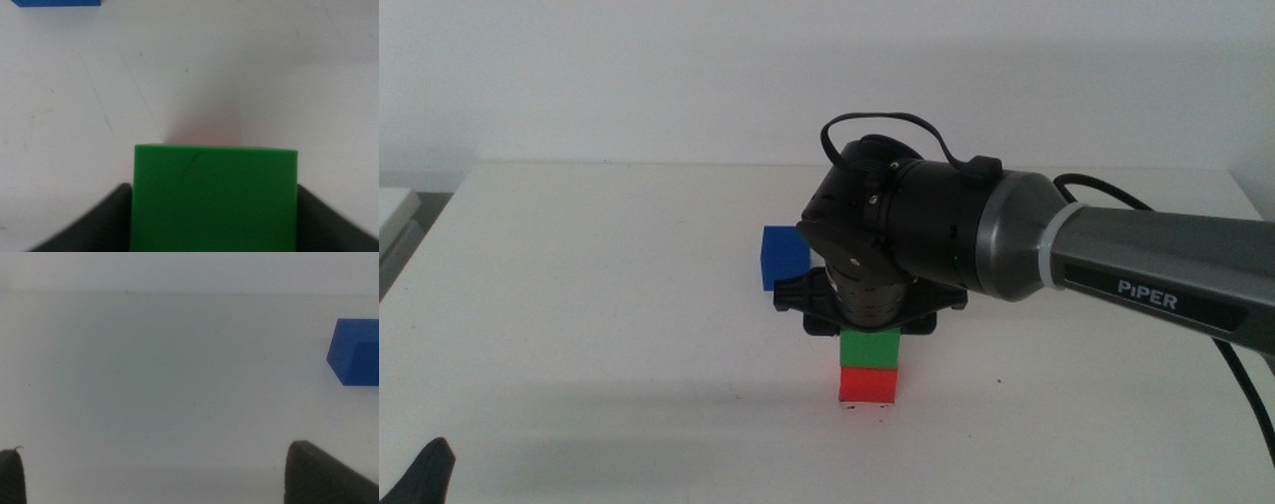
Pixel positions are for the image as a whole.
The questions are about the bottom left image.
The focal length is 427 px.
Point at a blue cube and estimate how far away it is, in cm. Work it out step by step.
Position in the image: (366, 352)
Opposite edges: (366, 385), (369, 319)
Span in pixels = √((369 - 366)² + (385 - 319)²) = 66 px
Actual span ≈ 6.7 cm
Depth = focal length × actual span / span in pixels = 427 × 6.7 / 66 = 43.3 cm
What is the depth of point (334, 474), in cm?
9.5
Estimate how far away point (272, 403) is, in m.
0.40
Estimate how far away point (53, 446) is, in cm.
35.0
